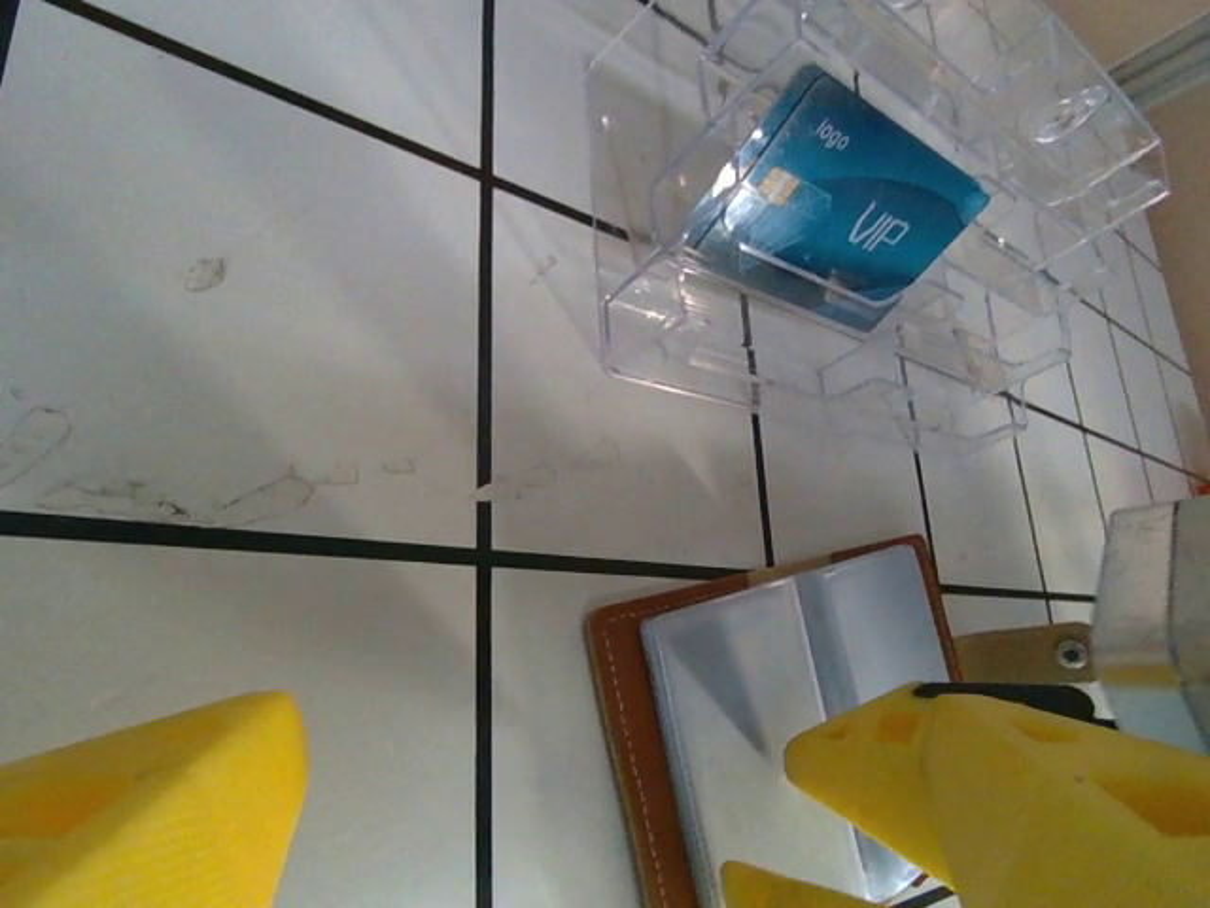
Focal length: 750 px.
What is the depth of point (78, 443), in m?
0.125
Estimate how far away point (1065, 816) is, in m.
0.068
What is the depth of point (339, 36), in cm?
17.8
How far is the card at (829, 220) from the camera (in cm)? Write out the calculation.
Physical span ≈ 5.4 cm
Edges: (772, 296), (900, 127)
Span in pixels = √((900 - 772)² + (296 - 127)²) = 212 px
Distance = focal length × physical span / span in pixels = 750 × 5.4 / 212 = 19.1 cm
